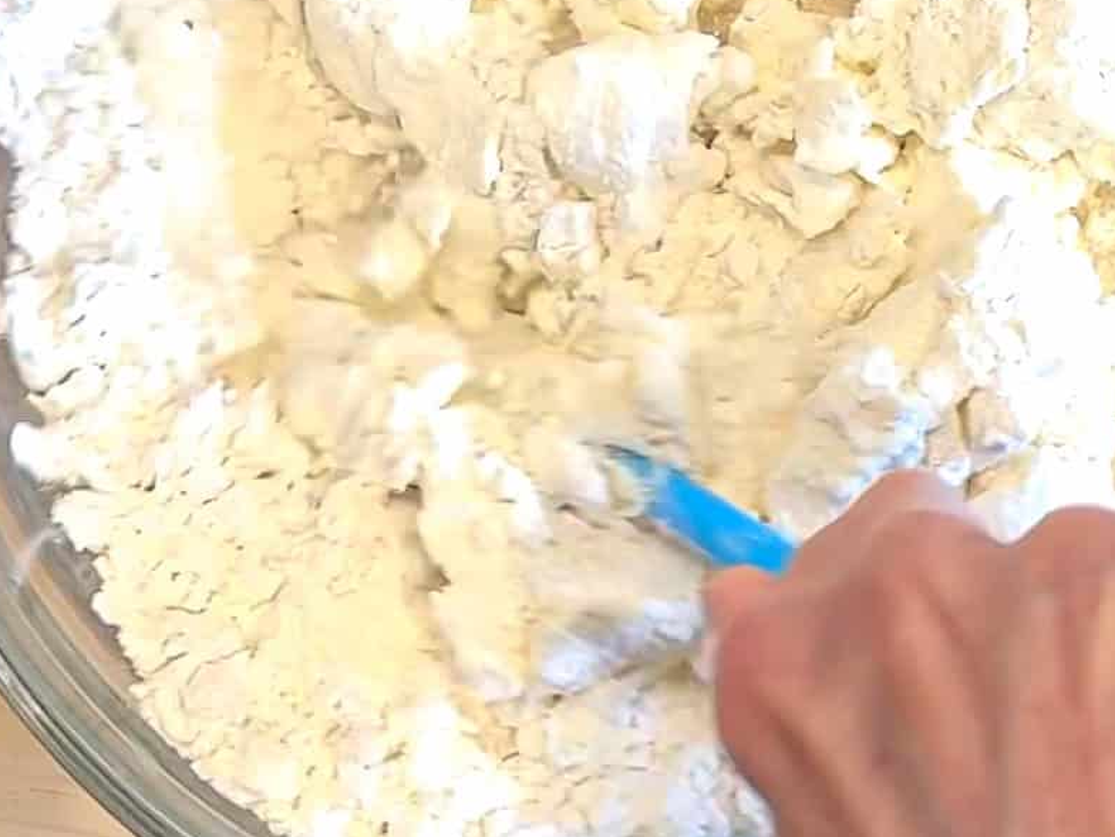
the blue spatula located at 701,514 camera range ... 387 millimetres
